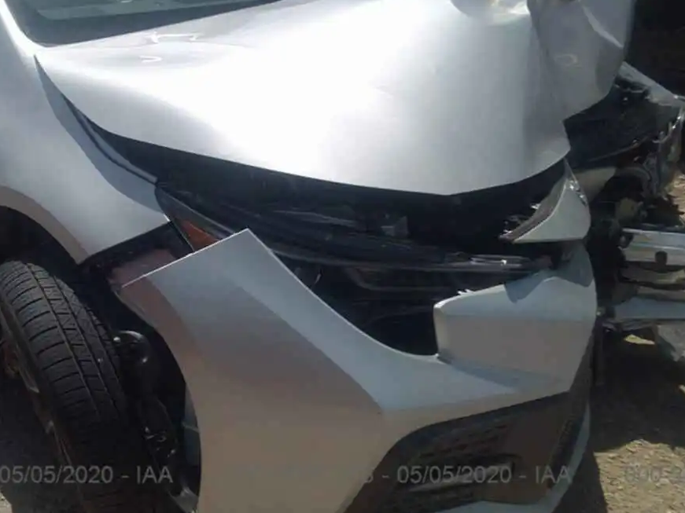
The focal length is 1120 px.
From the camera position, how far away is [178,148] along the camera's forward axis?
7.73 feet

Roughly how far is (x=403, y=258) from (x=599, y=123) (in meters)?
1.37

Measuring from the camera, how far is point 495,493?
249 cm

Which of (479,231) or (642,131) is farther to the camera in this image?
(642,131)

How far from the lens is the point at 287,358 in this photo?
2220 millimetres

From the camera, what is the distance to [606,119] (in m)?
3.54

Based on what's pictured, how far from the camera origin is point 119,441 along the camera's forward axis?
2.50 metres

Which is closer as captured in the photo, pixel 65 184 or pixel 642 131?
pixel 65 184

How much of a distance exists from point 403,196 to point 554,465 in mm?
705

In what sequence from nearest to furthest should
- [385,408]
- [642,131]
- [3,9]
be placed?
[385,408], [3,9], [642,131]

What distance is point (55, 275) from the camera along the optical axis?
261cm

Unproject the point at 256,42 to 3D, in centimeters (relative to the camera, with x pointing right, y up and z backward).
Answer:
(-21, 53, -271)

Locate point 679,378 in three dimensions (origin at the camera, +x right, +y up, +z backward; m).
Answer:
(1.07, -0.38, -3.76)

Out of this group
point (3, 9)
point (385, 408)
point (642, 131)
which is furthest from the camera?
point (642, 131)

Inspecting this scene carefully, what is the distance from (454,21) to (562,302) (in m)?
0.77

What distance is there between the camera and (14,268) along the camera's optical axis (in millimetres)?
2635

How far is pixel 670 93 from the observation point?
388 centimetres

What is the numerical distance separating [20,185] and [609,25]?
1698mm

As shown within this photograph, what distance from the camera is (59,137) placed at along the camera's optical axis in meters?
2.54

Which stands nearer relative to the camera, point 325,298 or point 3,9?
point 325,298

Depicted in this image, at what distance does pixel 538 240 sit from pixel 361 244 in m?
0.42

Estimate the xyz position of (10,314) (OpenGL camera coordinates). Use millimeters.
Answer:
(-778, -138, -2564)

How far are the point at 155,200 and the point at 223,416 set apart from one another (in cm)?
48
